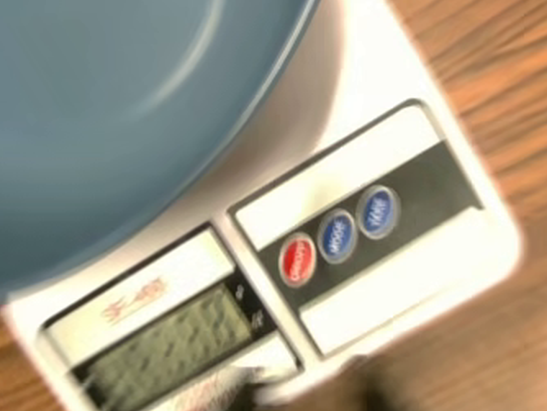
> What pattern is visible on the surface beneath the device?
The surface displays a streaked wood-grain pattern.
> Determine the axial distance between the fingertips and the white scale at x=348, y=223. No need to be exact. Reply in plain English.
The along-axis distance from the fingertips to the white scale at x=348, y=223 works out to 7 cm.
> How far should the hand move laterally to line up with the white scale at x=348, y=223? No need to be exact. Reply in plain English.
The left/right displacement of the white scale at x=348, y=223 relative to the tool tip is 1 cm to the right.
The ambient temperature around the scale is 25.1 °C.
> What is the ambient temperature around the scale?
The ambient temperature around the scale is 25.1 °C.
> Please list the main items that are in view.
A digital scale, a round dish and a wooden surface.
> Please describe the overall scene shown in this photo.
A white digital scale rests at an angle on a brown wooden surface, with a blue-grey round dish on top of it. The scale has a display panel and a row of oval buttons. Part of the image near the bottom edge is blurred, with dark shapes intruding into the view.
